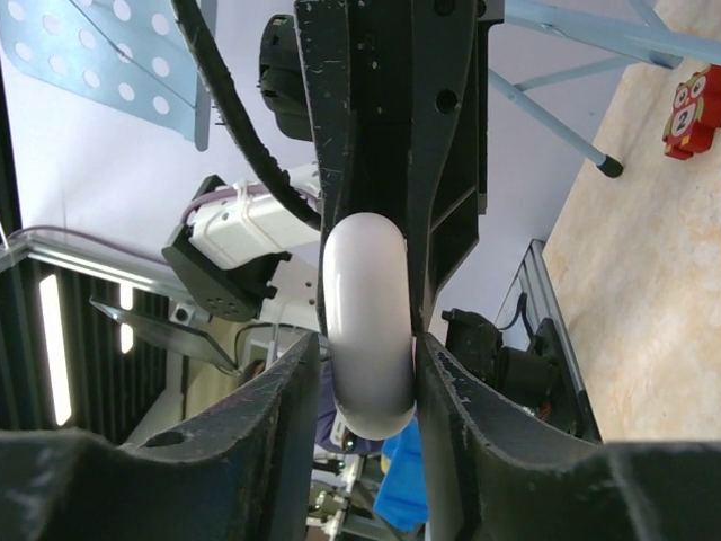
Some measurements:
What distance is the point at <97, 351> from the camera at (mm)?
About 3489 millimeters
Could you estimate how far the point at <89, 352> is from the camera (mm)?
About 3369 millimeters
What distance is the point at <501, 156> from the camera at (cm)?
About 73.9 centimeters
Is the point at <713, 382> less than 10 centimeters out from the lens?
No
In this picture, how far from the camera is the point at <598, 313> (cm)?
About 50.1 centimeters
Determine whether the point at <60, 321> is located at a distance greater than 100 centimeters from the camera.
Yes
